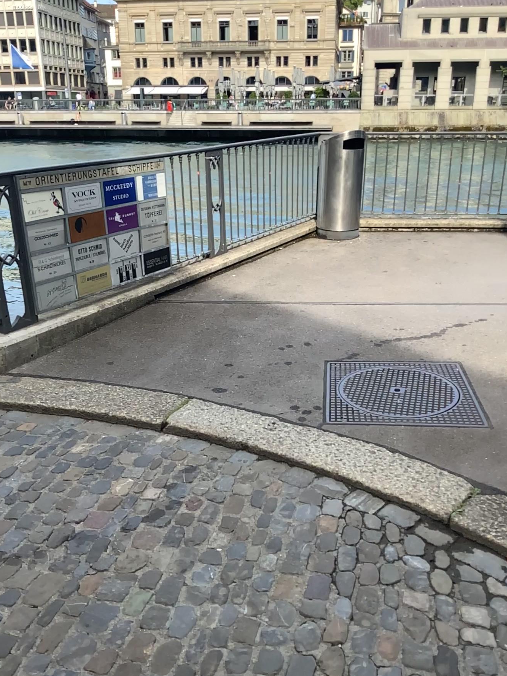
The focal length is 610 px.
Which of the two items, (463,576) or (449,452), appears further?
(449,452)

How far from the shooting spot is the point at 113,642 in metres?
1.89

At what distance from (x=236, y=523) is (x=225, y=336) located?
6.41 ft

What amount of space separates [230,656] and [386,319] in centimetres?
297

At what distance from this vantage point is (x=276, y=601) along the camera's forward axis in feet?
6.71

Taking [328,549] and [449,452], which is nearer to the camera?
[328,549]

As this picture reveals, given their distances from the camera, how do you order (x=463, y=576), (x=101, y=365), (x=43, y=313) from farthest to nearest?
(x=43, y=313)
(x=101, y=365)
(x=463, y=576)

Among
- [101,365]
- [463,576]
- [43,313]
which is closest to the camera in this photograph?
[463,576]

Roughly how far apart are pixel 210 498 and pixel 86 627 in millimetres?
793

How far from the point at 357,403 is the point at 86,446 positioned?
4.72 feet

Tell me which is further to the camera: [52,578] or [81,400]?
[81,400]

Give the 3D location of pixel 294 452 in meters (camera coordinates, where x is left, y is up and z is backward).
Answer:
(-0.19, -0.55, -2.93)

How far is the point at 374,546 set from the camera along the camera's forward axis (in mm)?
2295

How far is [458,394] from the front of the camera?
11.0 ft

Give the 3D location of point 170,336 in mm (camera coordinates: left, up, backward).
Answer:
(582, 8, -4287)

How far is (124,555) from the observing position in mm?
2286

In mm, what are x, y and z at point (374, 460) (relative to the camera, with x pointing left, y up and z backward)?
(-556, -561, -2807)

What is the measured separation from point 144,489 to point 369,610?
1131 mm

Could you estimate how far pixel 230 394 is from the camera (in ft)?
11.5

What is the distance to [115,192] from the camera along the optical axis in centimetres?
471

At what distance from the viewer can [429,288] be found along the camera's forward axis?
482cm

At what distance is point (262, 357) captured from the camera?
3.94 meters

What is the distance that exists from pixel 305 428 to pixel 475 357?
4.40 feet
